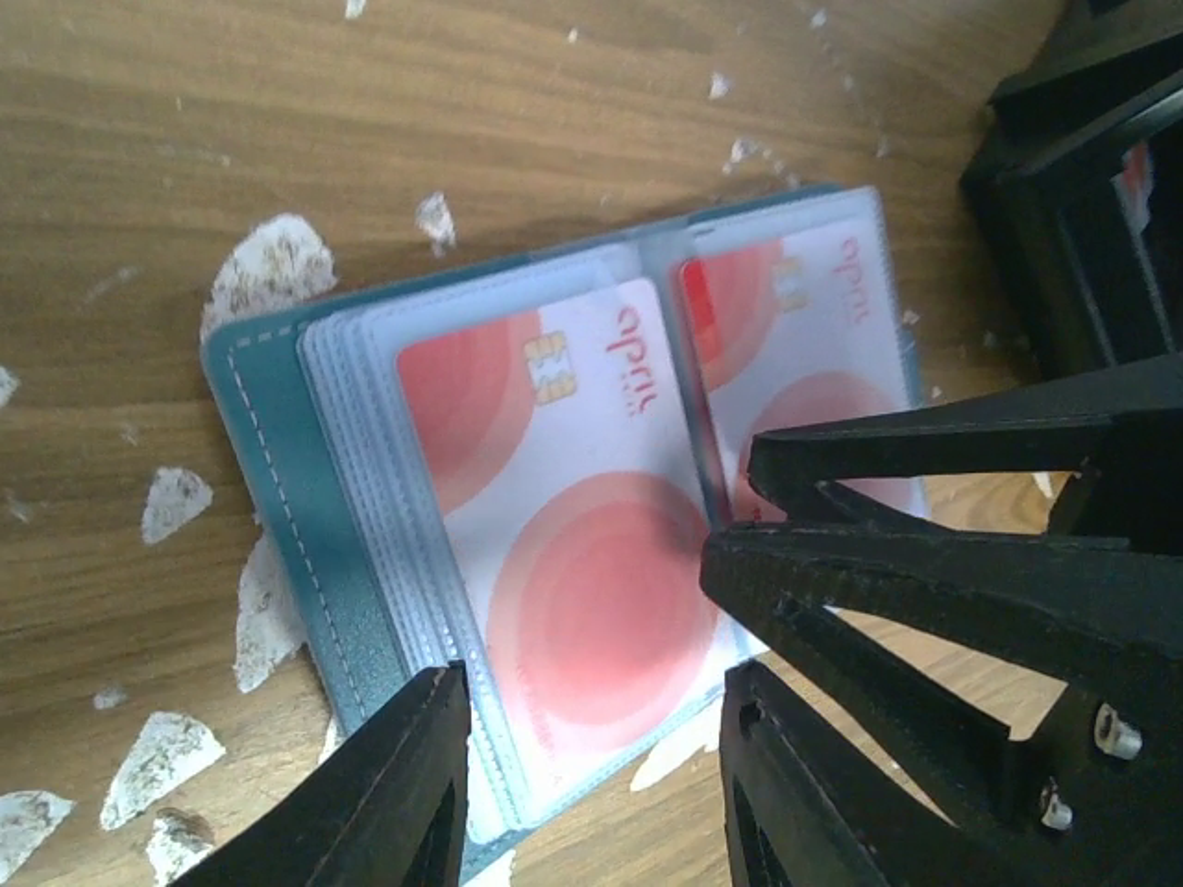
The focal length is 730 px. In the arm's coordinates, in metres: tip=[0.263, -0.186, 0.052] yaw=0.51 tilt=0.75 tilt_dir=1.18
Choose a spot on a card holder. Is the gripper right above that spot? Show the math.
Card holder: pixel (305, 383)
Going straight down, the gripper lands at: (480, 656)
Error right in the picture ≈ -0.027 m
Error up in the picture ≈ 0.045 m
Picture right, in the arm's axes = (cos(yaw), sin(yaw)) = (cos(0.51), sin(0.51)) = (0.873, 0.488)
Picture up, in the arm's axes = (-sin(yaw), cos(yaw)) = (-0.488, 0.873)
Move = error right * picture right + error up * picture up = -0.027 * (0.873, 0.488) + 0.045 * (-0.488, 0.873) = (-0.046, 0.026) m
New position = tip + move = (0.263, -0.186) + (-0.046, 0.026) = (0.217, -0.160) m
Length of the move = sqrt((-0.046)^2 + 0.026^2) = 0.053 m
Lined up (within 0.02 m)? 0.053 >= 0.02, so no
